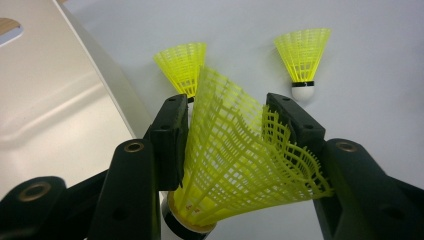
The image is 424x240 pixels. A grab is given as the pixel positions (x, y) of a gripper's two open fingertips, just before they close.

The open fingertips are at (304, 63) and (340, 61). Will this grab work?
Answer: No

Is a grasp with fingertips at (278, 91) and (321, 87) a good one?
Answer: Yes

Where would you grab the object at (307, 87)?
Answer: [[268, 62], [337, 44]]

